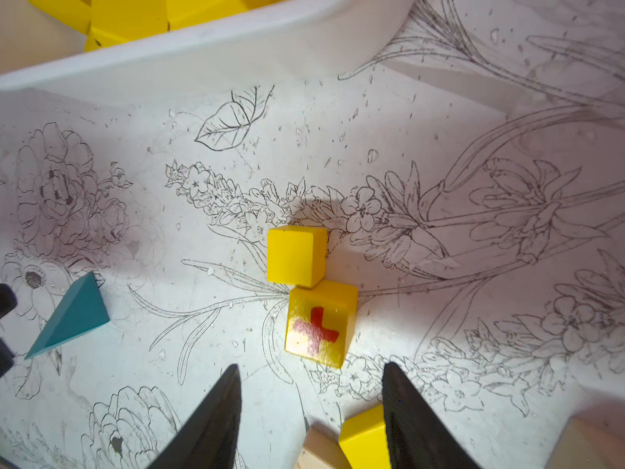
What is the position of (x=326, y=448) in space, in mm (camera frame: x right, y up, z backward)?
(8, -112, -150)

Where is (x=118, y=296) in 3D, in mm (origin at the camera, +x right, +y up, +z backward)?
(-149, -44, -203)

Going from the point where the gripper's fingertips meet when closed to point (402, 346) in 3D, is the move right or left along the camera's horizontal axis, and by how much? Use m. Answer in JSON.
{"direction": "right", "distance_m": 0.047}

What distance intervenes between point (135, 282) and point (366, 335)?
6.69 inches

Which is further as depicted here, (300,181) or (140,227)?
(140,227)

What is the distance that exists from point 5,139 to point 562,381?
16.85 inches

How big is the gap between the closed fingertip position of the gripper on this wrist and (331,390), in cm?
6.9

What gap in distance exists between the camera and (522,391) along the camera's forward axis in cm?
12.4

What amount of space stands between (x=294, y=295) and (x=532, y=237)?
110 millimetres

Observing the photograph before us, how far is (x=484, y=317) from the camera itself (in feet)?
0.415

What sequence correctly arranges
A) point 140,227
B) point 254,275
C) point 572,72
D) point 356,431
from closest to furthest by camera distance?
point 572,72, point 356,431, point 254,275, point 140,227

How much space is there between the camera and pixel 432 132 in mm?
127

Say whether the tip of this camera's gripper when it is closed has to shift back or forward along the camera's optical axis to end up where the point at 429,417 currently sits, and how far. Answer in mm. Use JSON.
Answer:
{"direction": "back", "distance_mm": 26}

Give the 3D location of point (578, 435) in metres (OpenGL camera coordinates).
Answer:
(0.111, -0.079, -0.113)

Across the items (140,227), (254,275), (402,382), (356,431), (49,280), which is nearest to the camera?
(402,382)

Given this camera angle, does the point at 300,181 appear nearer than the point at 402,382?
No

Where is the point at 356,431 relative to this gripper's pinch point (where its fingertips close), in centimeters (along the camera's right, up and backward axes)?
(2.3, -4.6, -4.2)

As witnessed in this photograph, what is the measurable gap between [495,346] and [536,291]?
3.0 centimetres

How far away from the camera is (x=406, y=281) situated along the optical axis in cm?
13.6

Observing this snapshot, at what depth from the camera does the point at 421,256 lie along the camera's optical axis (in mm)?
133

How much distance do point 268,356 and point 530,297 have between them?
0.463ft

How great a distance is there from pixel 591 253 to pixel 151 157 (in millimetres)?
247

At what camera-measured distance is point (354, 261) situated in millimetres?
144

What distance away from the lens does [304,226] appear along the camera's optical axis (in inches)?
5.94

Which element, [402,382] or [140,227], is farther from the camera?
[140,227]

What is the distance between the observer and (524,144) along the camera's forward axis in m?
0.116

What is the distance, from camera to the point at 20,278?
0.795 ft
